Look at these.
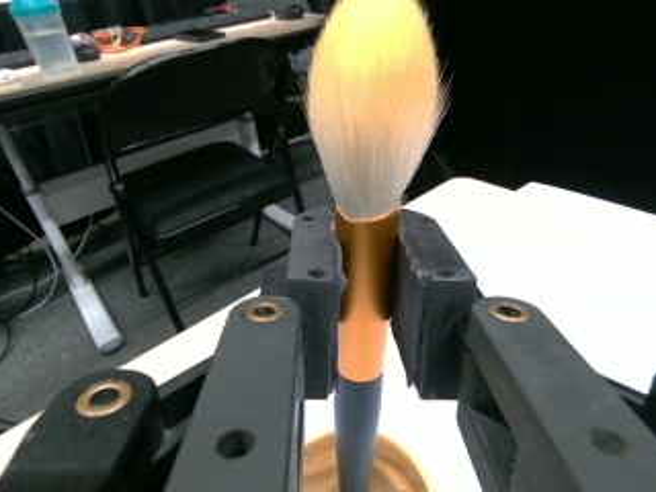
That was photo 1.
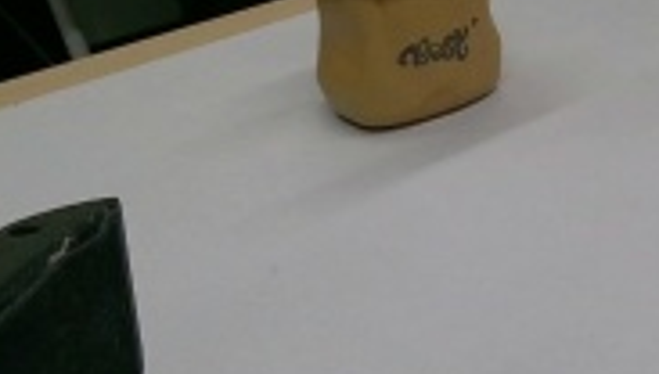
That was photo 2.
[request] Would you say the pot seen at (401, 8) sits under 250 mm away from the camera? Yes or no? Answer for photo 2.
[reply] No
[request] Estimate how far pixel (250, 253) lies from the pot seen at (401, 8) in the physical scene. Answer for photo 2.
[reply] Around 115 mm.
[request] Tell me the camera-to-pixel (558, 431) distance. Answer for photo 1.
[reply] Looks like 51 mm.
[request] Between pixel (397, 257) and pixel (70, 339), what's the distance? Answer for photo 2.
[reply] About 187 mm.
